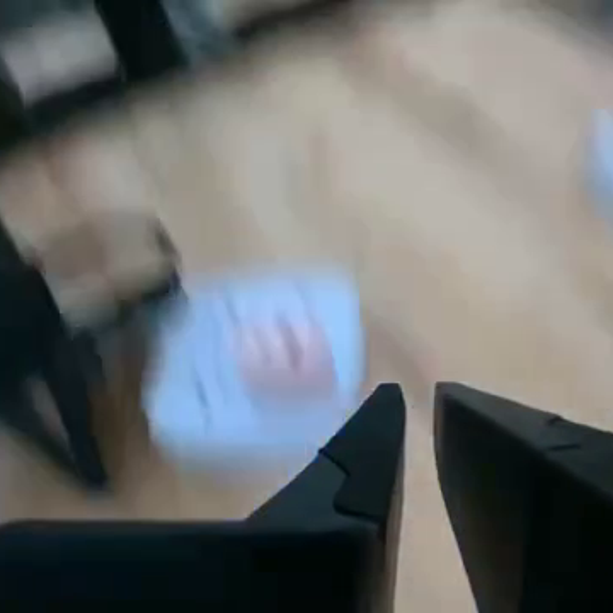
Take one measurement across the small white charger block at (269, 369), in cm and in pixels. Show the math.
Real size ≈ 11.3 cm
Endpoints: (154, 374), (365, 365)
Size in pixels = √((365 - 154)² + (374 - 365)²) = 211 px
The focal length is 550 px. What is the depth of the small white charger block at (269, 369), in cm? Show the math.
Distance = focal length · real size / size in pixels = 550 · 11.3 / 211 = 29.5 cm
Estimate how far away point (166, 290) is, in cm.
30.5
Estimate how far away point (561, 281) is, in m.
0.353
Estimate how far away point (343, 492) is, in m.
0.062
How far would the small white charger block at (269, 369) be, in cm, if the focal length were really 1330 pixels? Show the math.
Distance = focal length · real size / size in pixels = 1330 · 11.3 / 211 = 71.2 cm
